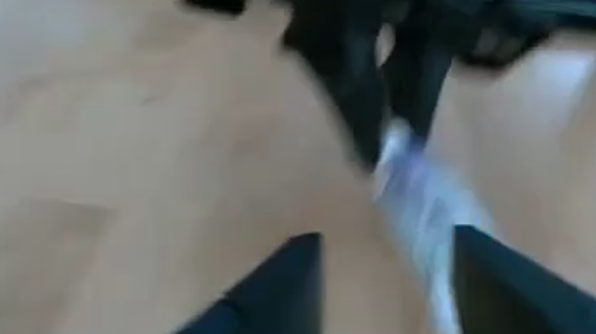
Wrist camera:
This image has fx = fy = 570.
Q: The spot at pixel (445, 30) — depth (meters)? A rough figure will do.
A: 0.23 meters
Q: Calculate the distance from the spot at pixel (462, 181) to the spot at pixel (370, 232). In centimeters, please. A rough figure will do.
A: 7 centimeters
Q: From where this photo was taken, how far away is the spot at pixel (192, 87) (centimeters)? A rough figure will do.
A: 37 centimeters
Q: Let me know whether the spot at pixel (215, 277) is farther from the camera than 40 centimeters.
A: nope
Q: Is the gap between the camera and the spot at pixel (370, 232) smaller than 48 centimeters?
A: yep
